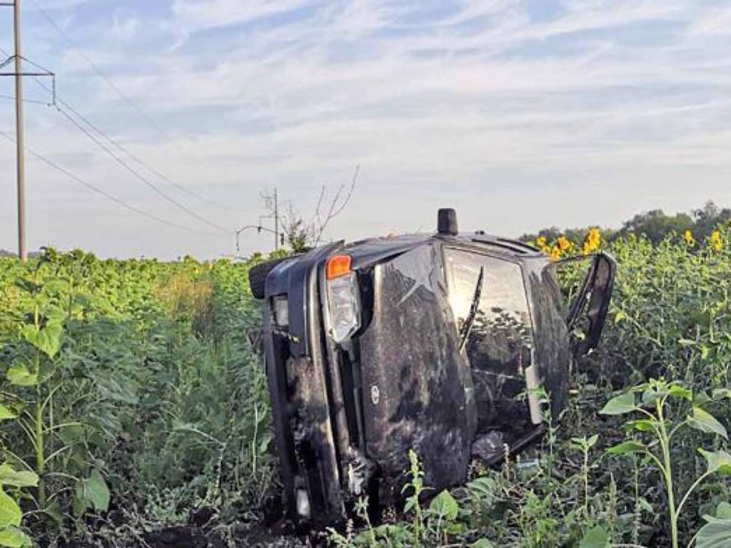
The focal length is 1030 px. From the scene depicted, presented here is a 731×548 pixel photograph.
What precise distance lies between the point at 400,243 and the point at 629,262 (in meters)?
5.01

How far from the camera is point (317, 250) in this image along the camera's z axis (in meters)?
4.69

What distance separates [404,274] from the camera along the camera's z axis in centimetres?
463

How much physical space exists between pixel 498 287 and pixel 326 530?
152 centimetres

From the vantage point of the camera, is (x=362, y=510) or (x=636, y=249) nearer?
(x=362, y=510)

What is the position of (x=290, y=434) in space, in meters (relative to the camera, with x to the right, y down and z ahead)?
(-0.33, 0.70, 4.52)

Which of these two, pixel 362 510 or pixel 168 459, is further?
pixel 168 459

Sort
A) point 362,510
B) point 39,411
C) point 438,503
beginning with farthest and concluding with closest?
1. point 39,411
2. point 362,510
3. point 438,503

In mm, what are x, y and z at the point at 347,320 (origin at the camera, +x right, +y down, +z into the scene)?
(-79, 205, 4502)

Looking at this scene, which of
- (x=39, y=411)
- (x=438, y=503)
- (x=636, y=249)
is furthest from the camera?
(x=636, y=249)

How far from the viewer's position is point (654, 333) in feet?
23.4

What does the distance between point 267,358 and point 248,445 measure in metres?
1.37

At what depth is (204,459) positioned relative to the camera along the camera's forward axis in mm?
6067

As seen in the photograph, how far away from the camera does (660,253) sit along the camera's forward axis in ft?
31.1

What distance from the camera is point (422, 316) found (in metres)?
4.65

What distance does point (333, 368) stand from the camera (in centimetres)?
443

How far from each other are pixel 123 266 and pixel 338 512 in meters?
24.1

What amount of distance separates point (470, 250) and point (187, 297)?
48.0 feet

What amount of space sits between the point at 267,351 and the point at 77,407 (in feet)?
5.59

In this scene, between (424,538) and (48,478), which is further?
(48,478)

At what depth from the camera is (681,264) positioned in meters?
8.27

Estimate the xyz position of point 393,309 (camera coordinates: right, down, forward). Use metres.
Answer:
(0.12, 0.16, 4.54)

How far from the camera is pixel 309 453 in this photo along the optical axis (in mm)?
4447
